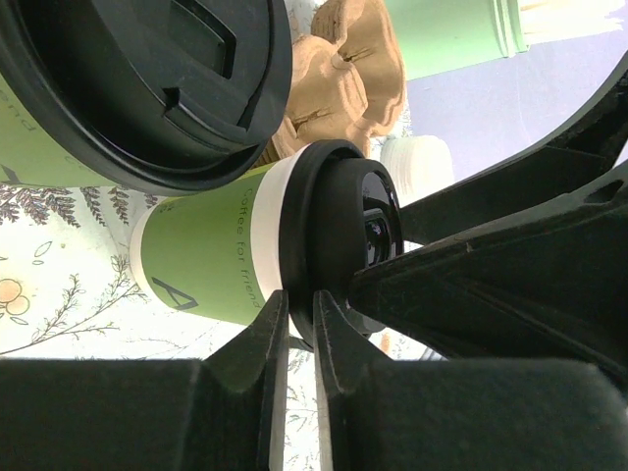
(1) If a cloth is pulled across the picture starting from the left edge, which gets covered first: the black plastic lid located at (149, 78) or the cup? Return JSON.
Solution: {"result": "the black plastic lid"}
(2) If the black plastic lid were knocked directly away from the cup, would it slide toward the left or right edge of the picture? Return JSON.
Solution: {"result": "left"}
(3) Trimming the image upward from its lower edge, which of the cup or the black plastic lid is the last to be trimmed off? Return JSON.
Solution: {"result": "the black plastic lid"}
(4) If the camera were focused on the cup, would switching to the black plastic lid mean focusing farther away? Return JSON.
Solution: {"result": "no"}
